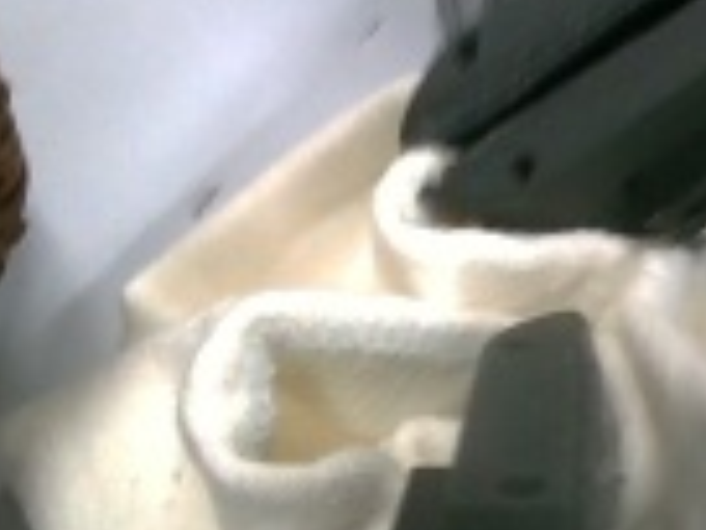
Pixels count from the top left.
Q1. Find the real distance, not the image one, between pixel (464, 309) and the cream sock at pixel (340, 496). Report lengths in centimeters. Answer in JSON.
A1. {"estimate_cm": 2.0}

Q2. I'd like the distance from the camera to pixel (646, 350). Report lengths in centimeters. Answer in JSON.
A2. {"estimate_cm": 9.2}

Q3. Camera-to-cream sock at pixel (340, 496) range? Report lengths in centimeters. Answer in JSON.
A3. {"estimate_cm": 9.3}

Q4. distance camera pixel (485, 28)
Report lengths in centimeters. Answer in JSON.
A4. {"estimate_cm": 11.1}

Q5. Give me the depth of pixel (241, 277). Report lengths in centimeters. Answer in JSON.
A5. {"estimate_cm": 11.6}

